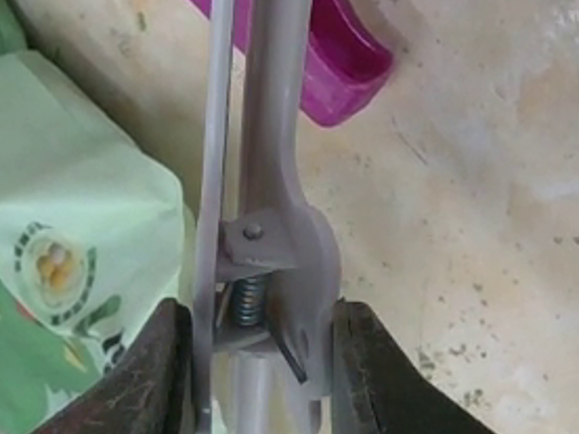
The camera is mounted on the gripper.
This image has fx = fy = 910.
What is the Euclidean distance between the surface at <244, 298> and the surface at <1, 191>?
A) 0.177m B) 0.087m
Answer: A) 0.177m
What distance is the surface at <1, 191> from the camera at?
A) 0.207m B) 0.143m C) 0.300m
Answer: C) 0.300m
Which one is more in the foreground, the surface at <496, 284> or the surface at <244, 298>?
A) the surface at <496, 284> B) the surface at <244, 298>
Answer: B) the surface at <244, 298>
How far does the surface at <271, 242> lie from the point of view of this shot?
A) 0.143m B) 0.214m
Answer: A) 0.143m
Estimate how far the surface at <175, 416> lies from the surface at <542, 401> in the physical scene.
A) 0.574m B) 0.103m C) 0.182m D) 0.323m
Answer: C) 0.182m
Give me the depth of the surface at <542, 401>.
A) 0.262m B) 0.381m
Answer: A) 0.262m
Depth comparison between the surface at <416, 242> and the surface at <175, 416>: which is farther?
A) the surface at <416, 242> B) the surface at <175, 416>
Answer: A) the surface at <416, 242>
